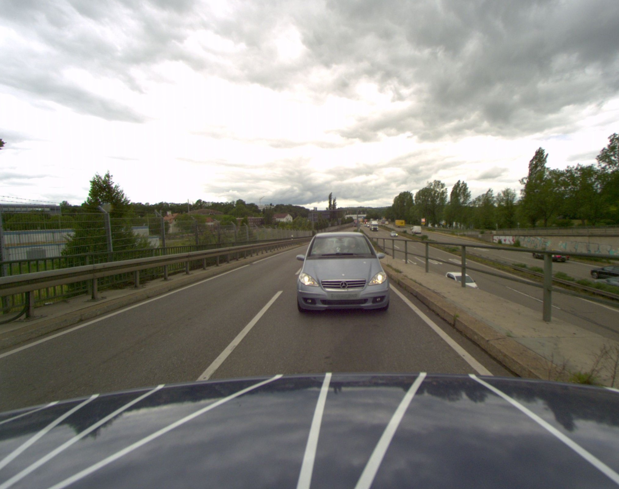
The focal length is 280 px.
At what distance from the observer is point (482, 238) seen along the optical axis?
64258 millimetres

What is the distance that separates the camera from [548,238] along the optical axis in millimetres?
42706

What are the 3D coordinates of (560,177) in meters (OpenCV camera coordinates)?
(46.31, -12.27, 47.81)

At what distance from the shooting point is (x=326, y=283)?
200 inches

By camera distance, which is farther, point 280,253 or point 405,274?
point 280,253

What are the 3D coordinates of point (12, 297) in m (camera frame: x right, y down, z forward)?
(-4.83, 0.85, 4.97)

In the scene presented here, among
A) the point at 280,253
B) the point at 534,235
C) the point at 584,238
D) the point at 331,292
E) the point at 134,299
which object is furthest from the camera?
the point at 534,235

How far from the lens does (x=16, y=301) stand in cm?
499

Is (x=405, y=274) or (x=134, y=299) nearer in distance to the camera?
(x=134, y=299)

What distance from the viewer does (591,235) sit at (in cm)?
3476

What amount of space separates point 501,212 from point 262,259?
8151 centimetres

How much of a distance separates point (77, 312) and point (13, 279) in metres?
1.25

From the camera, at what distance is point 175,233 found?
11404 millimetres

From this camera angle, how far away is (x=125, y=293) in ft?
26.4

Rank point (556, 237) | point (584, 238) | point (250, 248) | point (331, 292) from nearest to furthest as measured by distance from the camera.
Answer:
point (331, 292) < point (250, 248) < point (584, 238) < point (556, 237)

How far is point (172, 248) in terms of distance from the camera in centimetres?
1124

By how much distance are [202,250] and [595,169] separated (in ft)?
203

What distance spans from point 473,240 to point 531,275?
137ft

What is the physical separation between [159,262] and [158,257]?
1484 millimetres

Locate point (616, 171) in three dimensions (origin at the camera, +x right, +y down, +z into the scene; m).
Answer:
(47.93, -11.32, 39.90)

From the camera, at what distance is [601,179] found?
148ft

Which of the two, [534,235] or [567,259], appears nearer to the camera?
[567,259]

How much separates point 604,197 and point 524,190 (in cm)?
1320
